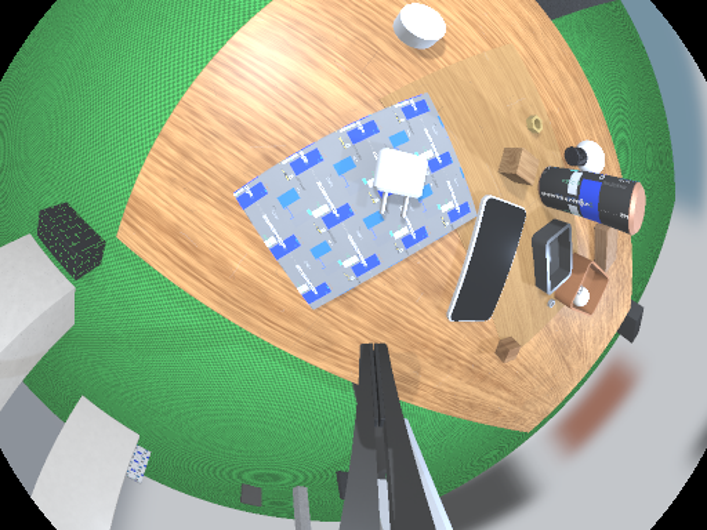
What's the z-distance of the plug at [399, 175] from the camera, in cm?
18.1 centimeters
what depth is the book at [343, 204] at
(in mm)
200 millimeters
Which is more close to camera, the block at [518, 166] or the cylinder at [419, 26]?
the cylinder
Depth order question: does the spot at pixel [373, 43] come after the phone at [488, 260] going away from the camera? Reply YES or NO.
NO
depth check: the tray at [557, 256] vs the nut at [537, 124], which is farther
the tray
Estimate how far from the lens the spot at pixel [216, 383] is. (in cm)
108.9 centimeters
